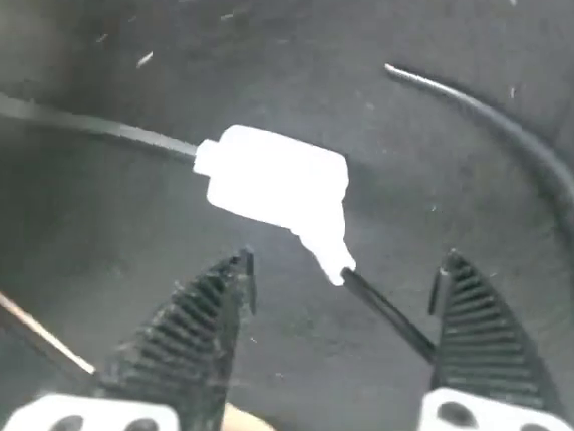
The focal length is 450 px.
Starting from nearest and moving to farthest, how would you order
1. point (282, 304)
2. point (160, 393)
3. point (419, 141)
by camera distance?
point (160, 393)
point (419, 141)
point (282, 304)

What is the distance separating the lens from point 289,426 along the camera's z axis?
0.266 meters

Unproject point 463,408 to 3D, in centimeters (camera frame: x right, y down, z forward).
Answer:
(2.9, 3.2, 7.6)

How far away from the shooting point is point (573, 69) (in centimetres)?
16.2

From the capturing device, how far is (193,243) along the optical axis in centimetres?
20.7

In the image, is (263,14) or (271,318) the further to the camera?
(271,318)

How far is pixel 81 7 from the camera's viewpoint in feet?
0.525

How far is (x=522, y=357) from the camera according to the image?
0.292ft

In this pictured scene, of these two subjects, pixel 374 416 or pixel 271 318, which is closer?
pixel 271 318

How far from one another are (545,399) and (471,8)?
0.127 m

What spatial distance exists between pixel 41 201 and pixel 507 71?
0.195 meters

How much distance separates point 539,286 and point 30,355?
254 mm

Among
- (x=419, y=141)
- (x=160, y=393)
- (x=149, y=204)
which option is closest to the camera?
(x=160, y=393)

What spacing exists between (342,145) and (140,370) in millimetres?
120

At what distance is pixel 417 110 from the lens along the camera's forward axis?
17.2 centimetres

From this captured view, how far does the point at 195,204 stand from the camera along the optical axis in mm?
197

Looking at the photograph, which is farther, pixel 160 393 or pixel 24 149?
pixel 24 149

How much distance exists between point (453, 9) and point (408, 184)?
67 mm

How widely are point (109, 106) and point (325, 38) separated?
0.087 metres

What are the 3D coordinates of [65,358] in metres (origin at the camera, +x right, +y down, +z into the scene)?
(-0.117, 0.075, 0.245)

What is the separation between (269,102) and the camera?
6.83 inches

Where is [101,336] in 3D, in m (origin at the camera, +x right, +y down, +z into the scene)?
(-0.095, 0.062, 0.238)

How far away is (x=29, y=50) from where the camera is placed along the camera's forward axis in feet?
0.552
